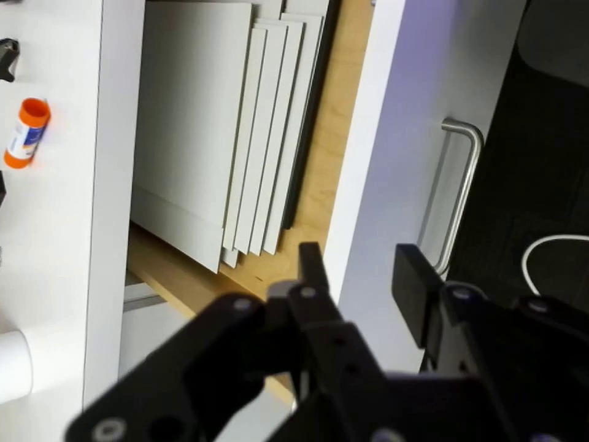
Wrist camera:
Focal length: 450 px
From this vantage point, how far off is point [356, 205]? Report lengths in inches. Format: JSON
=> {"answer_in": 11.0}
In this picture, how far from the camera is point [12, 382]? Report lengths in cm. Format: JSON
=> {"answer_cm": 55.3}
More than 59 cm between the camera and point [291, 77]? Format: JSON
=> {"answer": false}
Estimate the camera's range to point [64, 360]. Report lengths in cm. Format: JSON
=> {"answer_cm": 49.3}
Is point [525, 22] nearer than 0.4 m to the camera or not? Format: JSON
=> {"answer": true}
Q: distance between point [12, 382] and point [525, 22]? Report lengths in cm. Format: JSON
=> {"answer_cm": 64.7}
